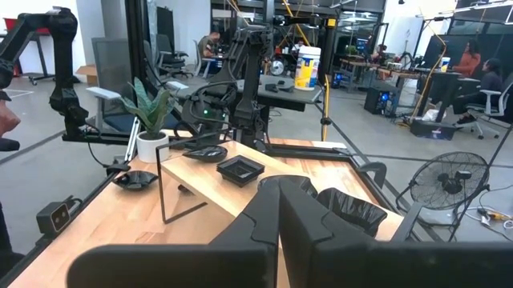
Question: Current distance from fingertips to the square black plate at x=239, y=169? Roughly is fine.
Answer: Approximately 36 centimetres.

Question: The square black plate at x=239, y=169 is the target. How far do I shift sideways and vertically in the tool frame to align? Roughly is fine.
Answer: 4 centimetres left; 15 centimetres down.

